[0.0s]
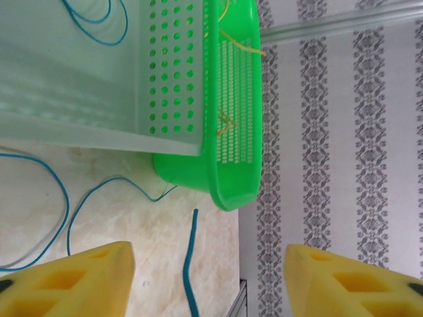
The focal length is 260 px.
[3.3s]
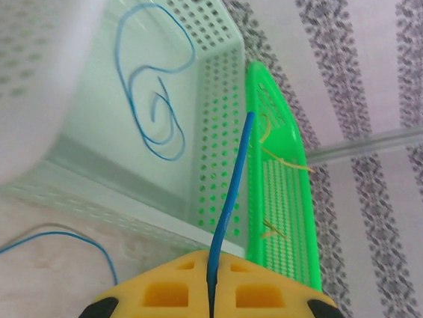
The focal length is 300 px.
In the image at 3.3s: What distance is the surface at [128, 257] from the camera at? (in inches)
10.7 inches
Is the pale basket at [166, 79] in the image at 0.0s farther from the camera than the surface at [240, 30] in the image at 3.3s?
no
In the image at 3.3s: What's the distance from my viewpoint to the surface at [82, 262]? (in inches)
9.1 inches
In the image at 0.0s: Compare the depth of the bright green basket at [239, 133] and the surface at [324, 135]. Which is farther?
the surface at [324, 135]
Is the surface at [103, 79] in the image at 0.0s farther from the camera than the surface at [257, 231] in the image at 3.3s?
no
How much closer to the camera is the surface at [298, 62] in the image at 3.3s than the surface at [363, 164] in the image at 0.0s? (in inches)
4.6 inches
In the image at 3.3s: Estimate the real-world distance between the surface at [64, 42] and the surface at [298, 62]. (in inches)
19.8 inches
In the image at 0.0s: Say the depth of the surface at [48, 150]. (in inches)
7.8 inches
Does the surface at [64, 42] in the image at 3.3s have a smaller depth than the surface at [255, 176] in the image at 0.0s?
yes
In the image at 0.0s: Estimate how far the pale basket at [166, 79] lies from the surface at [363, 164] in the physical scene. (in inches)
24.0 inches
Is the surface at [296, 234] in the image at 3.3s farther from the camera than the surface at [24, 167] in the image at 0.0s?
yes
